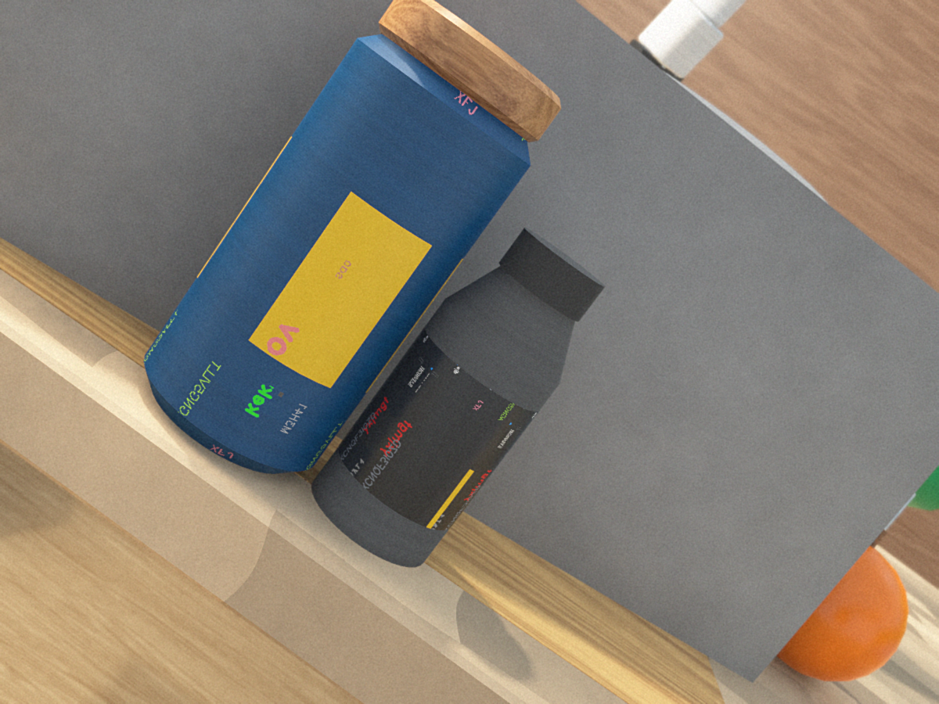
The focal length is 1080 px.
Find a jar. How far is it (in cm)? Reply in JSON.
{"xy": [348, 238], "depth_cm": 29.2}
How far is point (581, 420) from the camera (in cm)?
40.3
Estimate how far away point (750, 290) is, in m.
0.397
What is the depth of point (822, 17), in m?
2.832
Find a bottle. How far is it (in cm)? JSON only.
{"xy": [456, 403], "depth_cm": 31.1}
